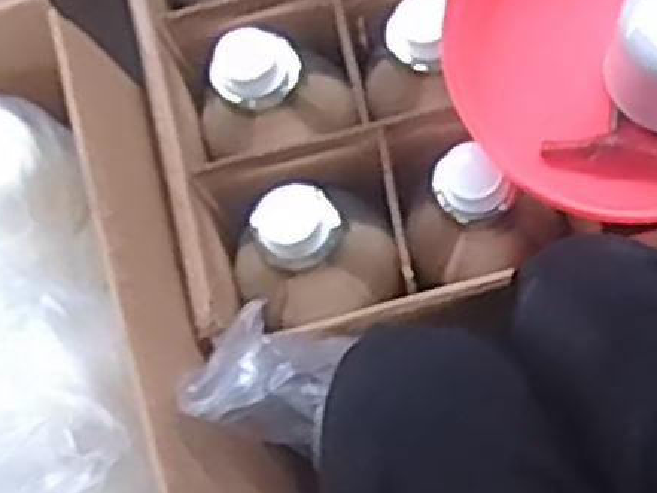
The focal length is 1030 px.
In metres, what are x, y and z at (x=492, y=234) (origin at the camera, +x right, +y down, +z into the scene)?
(0.112, -0.009, 0.700)

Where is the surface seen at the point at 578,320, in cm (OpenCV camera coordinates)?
(10.7, 3.1, 43.5)

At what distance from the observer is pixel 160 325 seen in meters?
0.651

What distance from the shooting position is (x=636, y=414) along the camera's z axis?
1.385 ft

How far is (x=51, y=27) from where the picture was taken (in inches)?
27.45

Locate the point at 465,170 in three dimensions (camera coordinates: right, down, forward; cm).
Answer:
(8.9, -4.9, 66.6)

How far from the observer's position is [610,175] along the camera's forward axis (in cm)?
63.6

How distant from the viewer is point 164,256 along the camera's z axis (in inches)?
27.38

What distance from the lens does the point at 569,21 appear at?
0.682m

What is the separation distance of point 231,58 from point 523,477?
0.402m

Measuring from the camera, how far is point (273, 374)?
0.596 meters

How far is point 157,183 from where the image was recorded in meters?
0.720

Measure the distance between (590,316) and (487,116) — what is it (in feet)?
0.792

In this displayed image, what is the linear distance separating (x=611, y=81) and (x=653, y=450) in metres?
0.304

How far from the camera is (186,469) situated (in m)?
0.606

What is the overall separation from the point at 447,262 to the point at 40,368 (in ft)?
0.858
